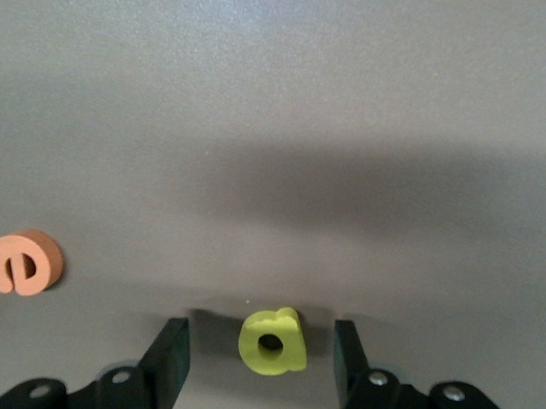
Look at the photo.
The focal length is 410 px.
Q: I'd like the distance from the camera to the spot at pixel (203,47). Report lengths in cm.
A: I'd estimate 14.1 centimeters.
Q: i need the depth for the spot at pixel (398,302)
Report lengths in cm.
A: Approximately 15.7 centimeters.
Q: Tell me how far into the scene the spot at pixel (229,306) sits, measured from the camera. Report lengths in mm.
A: 165 millimeters or so.
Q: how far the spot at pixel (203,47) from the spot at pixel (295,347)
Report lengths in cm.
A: Around 11.6 centimeters, point to point.
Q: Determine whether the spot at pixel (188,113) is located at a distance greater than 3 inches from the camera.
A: Yes.
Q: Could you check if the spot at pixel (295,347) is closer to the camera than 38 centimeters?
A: Yes.
